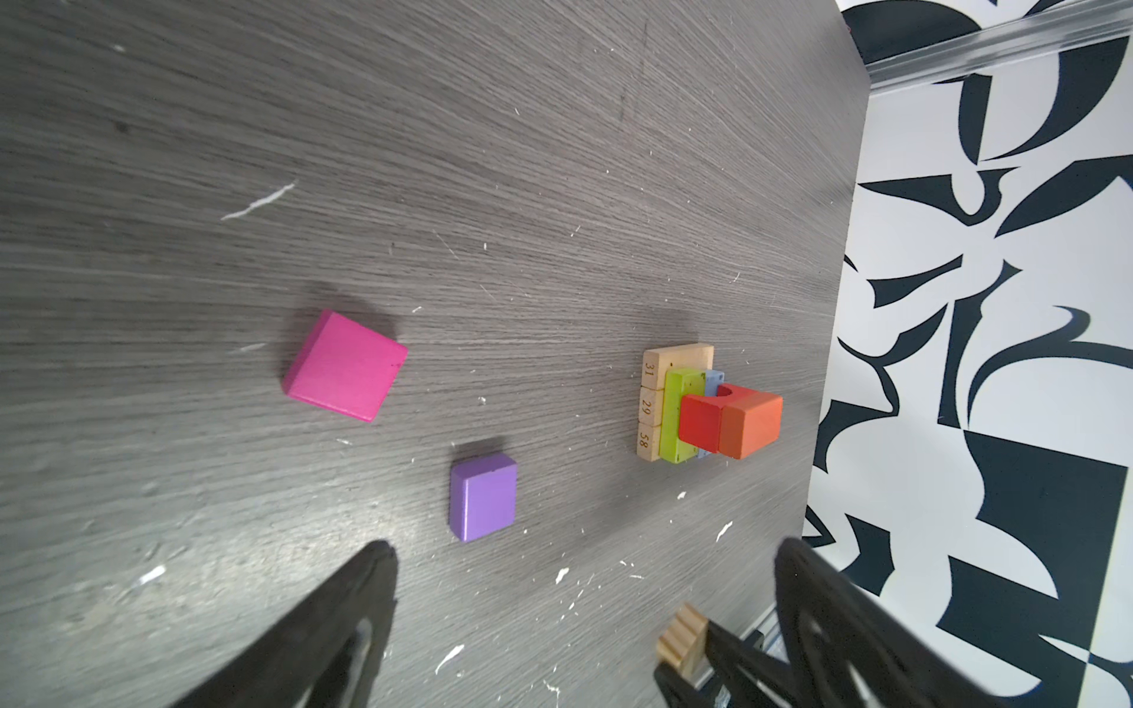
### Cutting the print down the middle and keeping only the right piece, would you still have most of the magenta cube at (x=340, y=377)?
No.

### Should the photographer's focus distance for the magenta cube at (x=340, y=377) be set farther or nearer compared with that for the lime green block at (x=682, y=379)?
Nearer.

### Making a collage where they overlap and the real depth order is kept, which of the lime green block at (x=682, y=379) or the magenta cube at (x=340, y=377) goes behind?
The lime green block.

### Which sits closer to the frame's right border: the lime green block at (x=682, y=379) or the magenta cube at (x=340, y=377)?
The lime green block.

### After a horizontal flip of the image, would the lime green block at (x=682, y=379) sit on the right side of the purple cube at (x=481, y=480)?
No.

